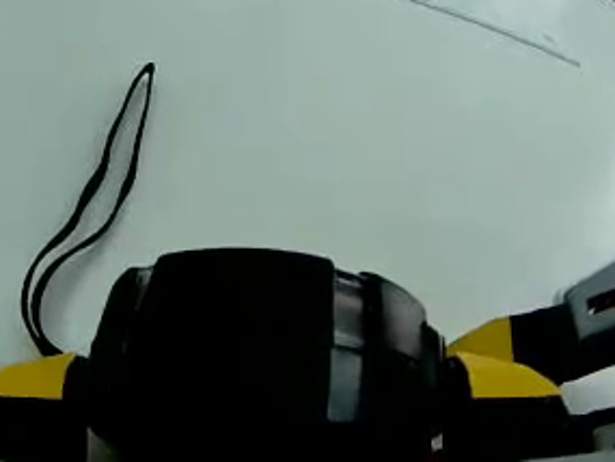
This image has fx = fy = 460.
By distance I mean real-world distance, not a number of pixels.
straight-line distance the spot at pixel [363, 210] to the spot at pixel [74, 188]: 0.133 m
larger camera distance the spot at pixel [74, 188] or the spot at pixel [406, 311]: The spot at pixel [74, 188]
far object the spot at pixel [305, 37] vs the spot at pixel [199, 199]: The spot at pixel [305, 37]
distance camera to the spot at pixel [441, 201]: 0.238 m
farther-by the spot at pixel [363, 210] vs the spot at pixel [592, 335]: 0.088 m
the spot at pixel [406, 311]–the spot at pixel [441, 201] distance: 0.157 m
